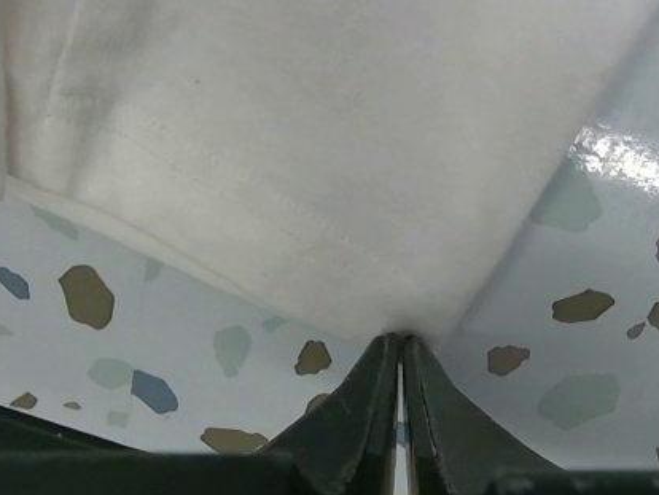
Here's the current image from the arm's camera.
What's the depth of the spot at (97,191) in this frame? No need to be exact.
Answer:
approx. 15 cm
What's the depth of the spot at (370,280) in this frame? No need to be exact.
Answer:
approx. 14 cm
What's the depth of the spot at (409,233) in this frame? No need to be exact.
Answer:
approx. 14 cm
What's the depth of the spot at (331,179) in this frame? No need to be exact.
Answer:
approx. 13 cm
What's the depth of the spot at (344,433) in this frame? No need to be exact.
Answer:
approx. 9 cm
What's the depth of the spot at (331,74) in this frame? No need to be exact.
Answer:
approx. 13 cm
